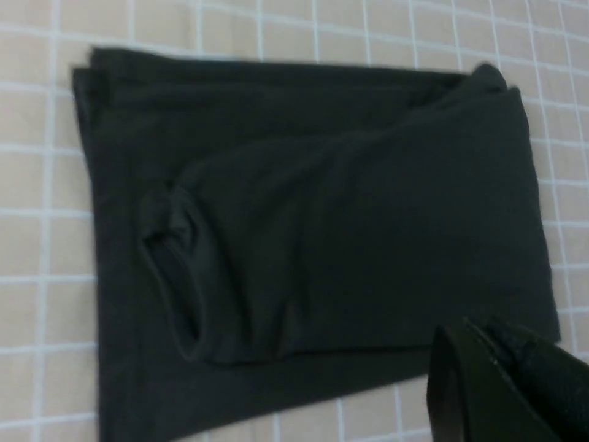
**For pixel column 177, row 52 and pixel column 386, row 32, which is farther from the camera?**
Pixel column 386, row 32 sits farther back.

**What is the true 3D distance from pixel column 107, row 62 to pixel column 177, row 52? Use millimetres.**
They're about 57 mm apart.

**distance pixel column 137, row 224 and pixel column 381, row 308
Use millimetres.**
They're about 180 mm apart.

